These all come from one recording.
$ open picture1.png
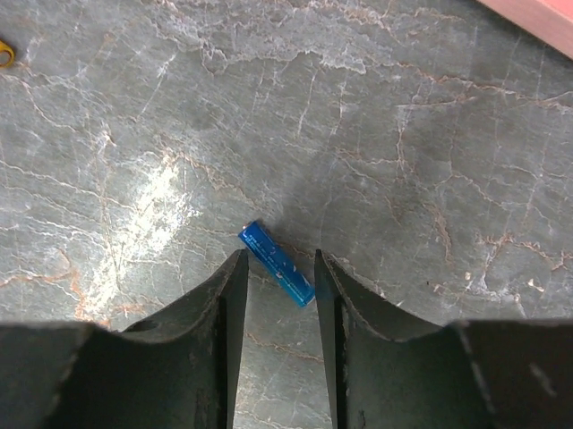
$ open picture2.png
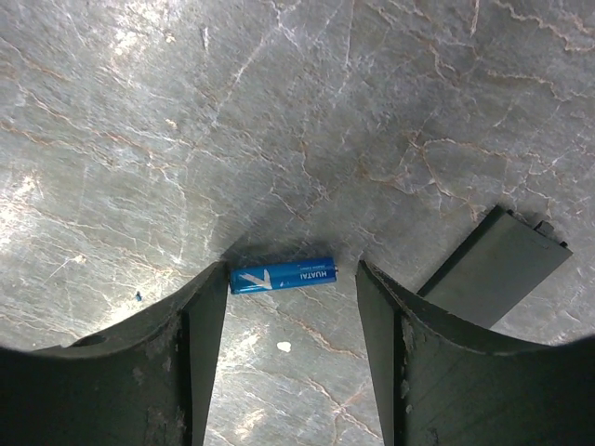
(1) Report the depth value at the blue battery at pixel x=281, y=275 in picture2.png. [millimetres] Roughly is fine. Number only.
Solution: 144
